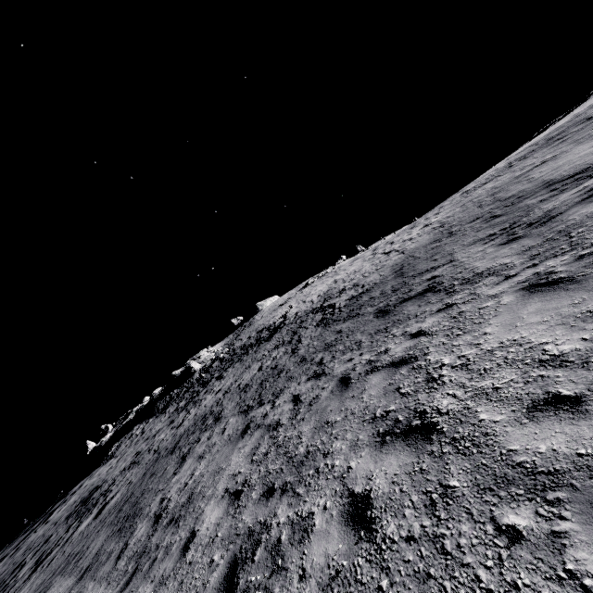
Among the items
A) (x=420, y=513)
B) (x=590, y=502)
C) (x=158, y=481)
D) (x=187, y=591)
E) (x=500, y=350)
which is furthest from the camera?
(x=158, y=481)

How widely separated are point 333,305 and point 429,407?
14.5 metres

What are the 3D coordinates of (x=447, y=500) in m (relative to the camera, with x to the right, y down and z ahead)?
(1.19, 1.60, 2.33)

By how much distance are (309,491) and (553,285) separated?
447 centimetres

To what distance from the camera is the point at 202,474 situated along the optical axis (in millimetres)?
8484

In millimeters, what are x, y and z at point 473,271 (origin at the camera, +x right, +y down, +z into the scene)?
(4537, -652, 7582)

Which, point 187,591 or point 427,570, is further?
point 187,591

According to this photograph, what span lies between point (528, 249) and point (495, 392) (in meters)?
5.01

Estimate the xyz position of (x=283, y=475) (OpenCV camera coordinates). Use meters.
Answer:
(-0.21, 2.94, 4.86)

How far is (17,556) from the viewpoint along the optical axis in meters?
20.0

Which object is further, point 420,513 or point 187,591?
point 187,591

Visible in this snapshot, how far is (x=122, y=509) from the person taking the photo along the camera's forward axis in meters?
11.2

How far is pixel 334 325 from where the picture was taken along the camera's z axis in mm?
13625

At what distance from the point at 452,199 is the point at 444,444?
26.3 meters

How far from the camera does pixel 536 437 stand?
2.24m

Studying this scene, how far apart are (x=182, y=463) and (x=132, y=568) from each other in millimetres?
4469

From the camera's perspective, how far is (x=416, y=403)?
3836 mm

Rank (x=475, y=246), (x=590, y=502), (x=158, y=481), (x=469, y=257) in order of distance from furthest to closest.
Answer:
(x=158, y=481)
(x=475, y=246)
(x=469, y=257)
(x=590, y=502)

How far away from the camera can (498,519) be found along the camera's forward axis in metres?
1.95

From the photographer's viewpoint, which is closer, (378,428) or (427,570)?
(427,570)

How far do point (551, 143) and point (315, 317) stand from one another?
16.9m

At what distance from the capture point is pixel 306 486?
405 cm

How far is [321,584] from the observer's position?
2514 millimetres
